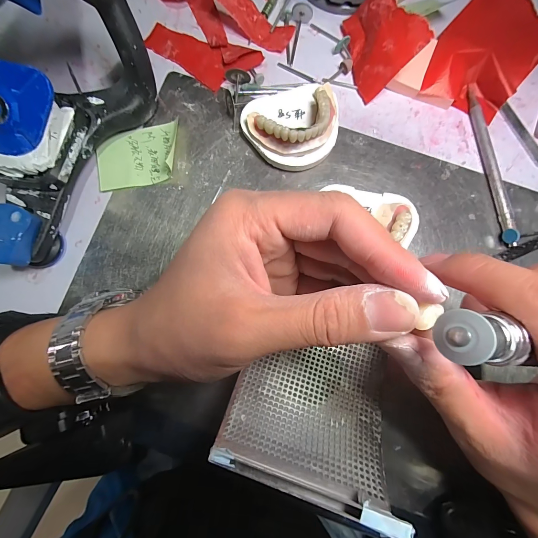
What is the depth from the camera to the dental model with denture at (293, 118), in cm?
21.2
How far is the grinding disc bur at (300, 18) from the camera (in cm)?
23.6
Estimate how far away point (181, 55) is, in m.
0.237
